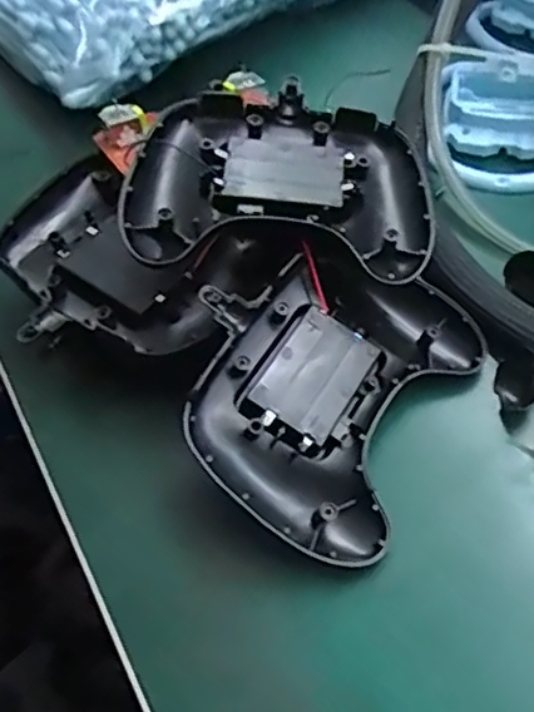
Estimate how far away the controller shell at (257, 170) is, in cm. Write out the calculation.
Opposite edges: (123, 182), (432, 208)
Actual span: about 13.3 cm
Span in pixels = sqrt((432 - 123)^2 + (208 - 182)^2) = 310 px
Focal length: about 730 px
Depth = focal length * actual span / span in pixels = 730 * 13.3 / 310 = 31.3 cm
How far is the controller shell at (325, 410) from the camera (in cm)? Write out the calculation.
Opposite edges: (420, 280), (286, 543)
Actual span: about 11.9 cm
Span in pixels = sqrt((420 - 286)^2 + (543 - 280)^2) = 295 px
Depth = focal length * actual span / span in pixels = 730 * 11.9 / 295 = 29.4 cm
